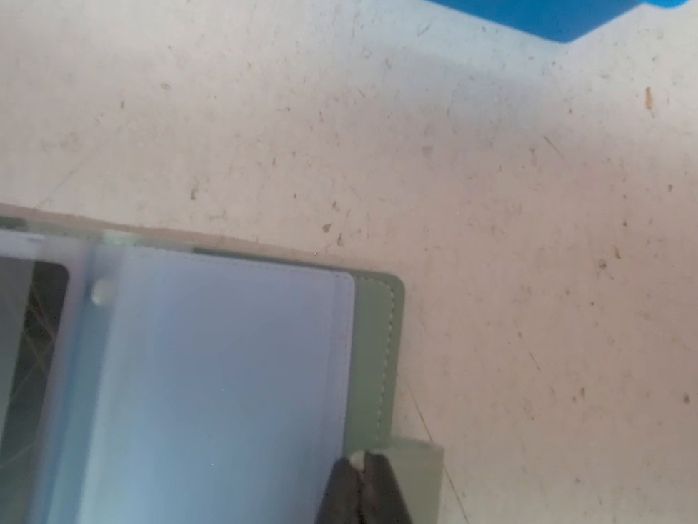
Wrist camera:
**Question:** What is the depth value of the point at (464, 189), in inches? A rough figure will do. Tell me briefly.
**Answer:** The z-distance from the camera to the point at (464, 189) is 6 inches.

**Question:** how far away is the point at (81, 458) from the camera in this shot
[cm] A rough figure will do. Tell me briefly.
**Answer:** From the lens, the point at (81, 458) is about 12 centimetres away.

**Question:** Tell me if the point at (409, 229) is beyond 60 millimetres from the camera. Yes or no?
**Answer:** Yes

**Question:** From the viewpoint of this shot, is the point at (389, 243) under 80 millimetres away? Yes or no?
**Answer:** No

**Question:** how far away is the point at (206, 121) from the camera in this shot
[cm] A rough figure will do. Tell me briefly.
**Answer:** The range from the camera to the point at (206, 121) is 13 centimetres.

